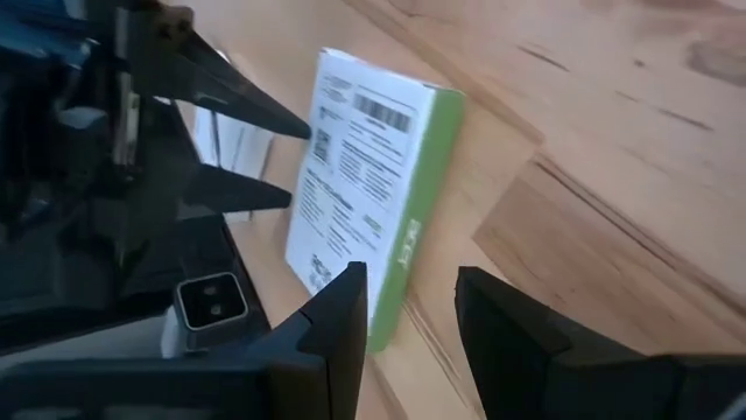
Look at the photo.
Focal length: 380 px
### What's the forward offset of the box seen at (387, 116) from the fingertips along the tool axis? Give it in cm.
Estimated 5.5 cm.

